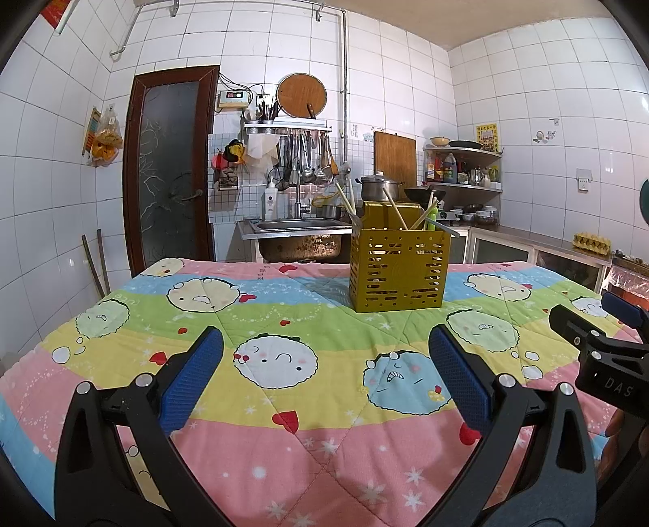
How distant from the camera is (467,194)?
6.774 feet

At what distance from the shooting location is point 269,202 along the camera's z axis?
1.569 meters

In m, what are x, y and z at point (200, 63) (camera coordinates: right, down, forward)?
(-0.863, -1.363, 1.188)

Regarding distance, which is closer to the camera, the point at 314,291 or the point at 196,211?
the point at 314,291

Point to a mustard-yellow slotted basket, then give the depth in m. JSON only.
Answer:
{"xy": [399, 272], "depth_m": 0.369}

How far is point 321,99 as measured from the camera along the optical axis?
155.9cm

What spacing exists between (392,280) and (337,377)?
7.32 inches

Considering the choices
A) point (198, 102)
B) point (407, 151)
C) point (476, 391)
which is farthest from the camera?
point (407, 151)

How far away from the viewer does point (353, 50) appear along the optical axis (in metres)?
1.539

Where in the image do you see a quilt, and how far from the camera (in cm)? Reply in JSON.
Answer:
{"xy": [284, 446], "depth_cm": 14.9}

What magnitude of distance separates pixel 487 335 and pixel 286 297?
1.052 feet

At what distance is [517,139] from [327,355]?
92.63 inches

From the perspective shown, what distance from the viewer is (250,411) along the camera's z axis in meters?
0.182

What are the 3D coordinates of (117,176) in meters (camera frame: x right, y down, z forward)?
(-1.390, -0.548, 1.184)

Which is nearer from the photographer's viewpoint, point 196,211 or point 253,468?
point 253,468

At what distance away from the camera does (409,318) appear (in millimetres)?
347

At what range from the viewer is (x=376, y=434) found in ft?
0.528

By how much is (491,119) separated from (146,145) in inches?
111.97

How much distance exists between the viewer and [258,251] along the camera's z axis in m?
1.225
